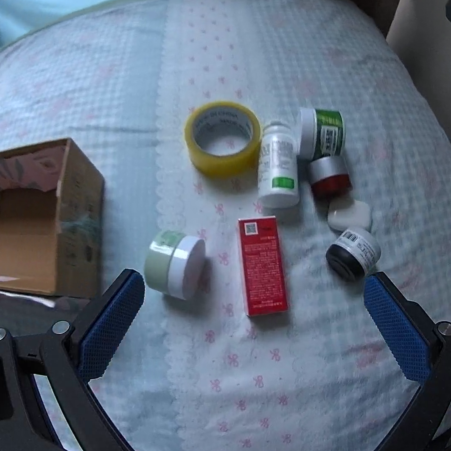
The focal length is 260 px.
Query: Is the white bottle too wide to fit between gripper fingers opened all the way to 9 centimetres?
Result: No
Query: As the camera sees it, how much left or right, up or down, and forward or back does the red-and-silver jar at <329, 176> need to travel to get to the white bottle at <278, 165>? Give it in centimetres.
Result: 5.9 centimetres to the left; 1.1 centimetres up; 0.2 centimetres back
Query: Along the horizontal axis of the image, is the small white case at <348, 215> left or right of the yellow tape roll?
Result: Right
